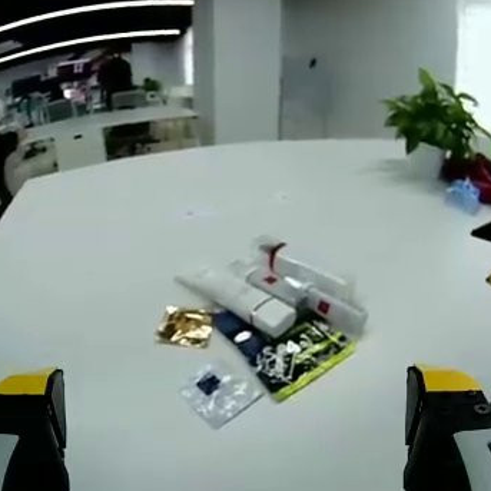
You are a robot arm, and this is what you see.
If the dark printed sachet at pixel (302, 357) and the potted plant were both pushed leftward across the camera's view, which of the dark printed sachet at pixel (302, 357) or the potted plant would be in the lead?
A: the potted plant B: the dark printed sachet
Answer:
B: the dark printed sachet
To grab the gold foil packet at pixel (183, 327) from the side while staying clear of the potted plant, approach from its left or right side, camera's view?
A: left B: right
Answer:
A: left
To crop away whatever lies beyond the dark printed sachet at pixel (302, 357), on the side opposite the gold foil packet at pixel (183, 327), which edge of the image would you trim, right or left?
A: right B: left
Answer:
A: right
If they were matching objects, which would take up more pixels in this wrist-camera shot, the dark printed sachet at pixel (302, 357) or the potted plant?
A: the potted plant B: the dark printed sachet
Answer:
B: the dark printed sachet
